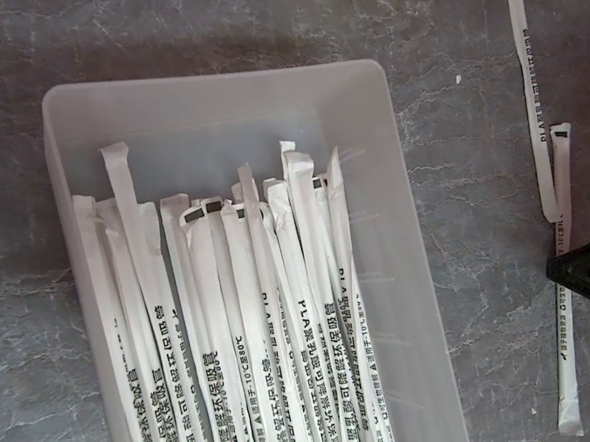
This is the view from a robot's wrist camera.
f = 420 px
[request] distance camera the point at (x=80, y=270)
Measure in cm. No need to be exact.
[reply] 19 cm.
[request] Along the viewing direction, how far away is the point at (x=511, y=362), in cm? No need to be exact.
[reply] 35 cm.
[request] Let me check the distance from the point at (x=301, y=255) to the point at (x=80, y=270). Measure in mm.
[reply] 128 mm.
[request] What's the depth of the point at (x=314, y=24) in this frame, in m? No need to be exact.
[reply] 0.30 m.
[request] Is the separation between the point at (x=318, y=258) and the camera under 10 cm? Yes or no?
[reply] No.
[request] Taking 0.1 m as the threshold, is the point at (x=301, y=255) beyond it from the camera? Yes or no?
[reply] Yes.
